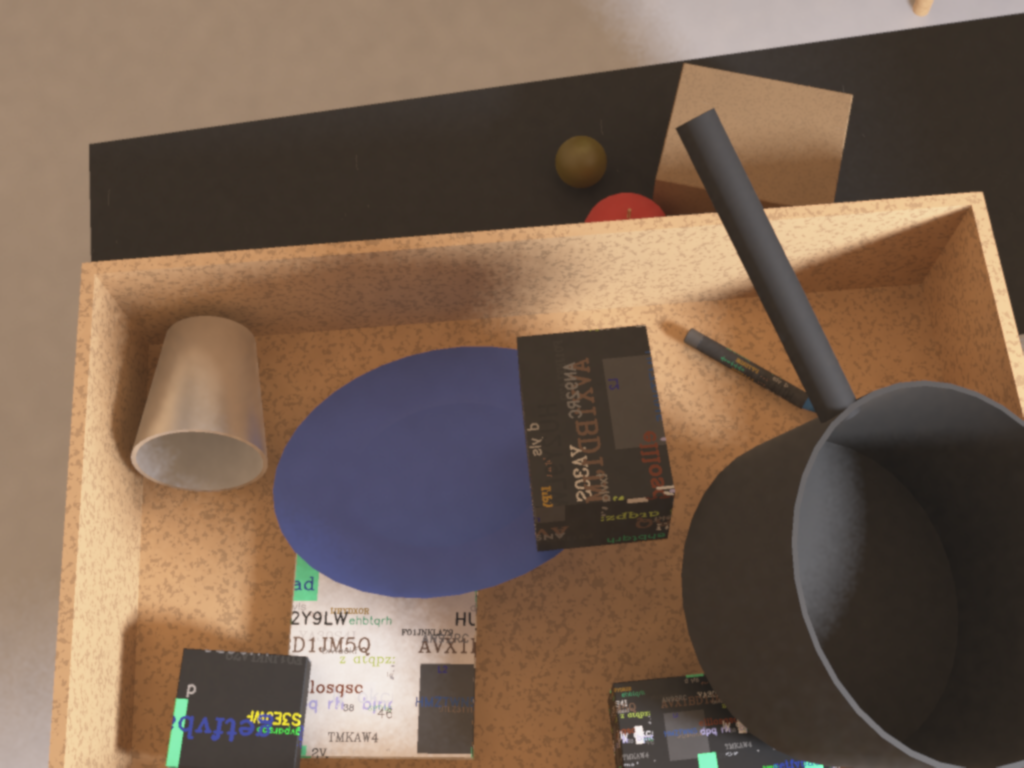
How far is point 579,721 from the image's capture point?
803mm

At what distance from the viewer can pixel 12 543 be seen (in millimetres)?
1795

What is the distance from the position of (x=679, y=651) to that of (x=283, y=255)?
1.227 ft

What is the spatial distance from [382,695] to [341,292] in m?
0.277

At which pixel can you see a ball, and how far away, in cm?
[581, 161], 92.3 cm

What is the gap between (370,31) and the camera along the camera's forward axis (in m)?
2.119

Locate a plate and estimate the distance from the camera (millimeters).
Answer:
[414,478], 823 millimeters

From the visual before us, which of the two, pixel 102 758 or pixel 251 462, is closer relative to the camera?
pixel 102 758

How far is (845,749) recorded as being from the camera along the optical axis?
62.0cm

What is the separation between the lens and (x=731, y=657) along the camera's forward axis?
2.124ft

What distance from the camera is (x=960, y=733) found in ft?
2.231

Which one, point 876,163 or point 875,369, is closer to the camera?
point 875,369

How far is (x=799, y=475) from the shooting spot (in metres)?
0.604

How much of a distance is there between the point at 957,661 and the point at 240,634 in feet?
1.524

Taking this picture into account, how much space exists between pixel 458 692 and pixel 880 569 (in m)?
0.279

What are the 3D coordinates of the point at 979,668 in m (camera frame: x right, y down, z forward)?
(0.275, 0.167, 0.716)

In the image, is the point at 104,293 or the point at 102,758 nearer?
the point at 102,758

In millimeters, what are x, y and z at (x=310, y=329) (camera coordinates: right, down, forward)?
(-151, -41, 910)

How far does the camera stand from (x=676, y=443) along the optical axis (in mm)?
873
